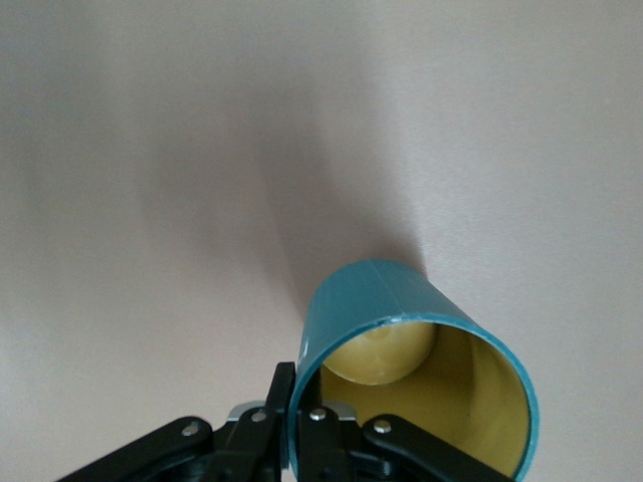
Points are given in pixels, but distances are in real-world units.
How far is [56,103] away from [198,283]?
12.9 cm

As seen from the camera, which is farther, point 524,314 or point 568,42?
point 524,314

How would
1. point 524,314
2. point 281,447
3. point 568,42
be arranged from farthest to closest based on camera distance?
point 524,314, point 568,42, point 281,447

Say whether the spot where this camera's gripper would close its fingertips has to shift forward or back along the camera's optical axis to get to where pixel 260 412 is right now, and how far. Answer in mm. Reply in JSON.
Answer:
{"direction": "back", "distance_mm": 46}

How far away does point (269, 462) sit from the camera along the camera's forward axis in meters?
0.10

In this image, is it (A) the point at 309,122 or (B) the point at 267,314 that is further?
(B) the point at 267,314

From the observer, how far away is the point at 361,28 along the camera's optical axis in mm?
199

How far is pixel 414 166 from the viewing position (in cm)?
20.9

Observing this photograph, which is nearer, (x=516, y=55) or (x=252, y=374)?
(x=516, y=55)

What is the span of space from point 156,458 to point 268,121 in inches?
6.54

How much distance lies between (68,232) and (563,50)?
0.29m

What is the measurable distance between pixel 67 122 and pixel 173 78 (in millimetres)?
68

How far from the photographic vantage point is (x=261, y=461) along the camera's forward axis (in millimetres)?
94

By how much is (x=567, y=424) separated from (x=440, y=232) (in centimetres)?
13.9

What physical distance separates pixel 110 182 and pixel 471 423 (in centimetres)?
22.3

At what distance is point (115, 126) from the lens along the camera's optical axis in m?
0.22

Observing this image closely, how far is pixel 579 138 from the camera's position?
200mm

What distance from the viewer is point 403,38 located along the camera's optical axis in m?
0.20

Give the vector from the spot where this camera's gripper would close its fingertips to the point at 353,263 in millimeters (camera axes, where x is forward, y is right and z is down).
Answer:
(52, 27, -48)

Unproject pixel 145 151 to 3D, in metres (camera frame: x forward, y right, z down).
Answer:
(0.219, -0.101, -0.052)

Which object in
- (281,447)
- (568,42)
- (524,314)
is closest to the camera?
(281,447)

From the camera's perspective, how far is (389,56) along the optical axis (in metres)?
0.20

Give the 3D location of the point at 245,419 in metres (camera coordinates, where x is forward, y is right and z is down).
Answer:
(0.116, -0.023, 0.053)

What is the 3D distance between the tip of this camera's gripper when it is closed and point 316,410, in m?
0.05

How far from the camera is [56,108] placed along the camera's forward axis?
21.8 centimetres

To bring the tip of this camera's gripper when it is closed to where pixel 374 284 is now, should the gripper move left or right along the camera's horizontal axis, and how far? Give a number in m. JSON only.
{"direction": "right", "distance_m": 0.032}

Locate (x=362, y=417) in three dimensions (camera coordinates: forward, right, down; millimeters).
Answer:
(180, 18, 81)
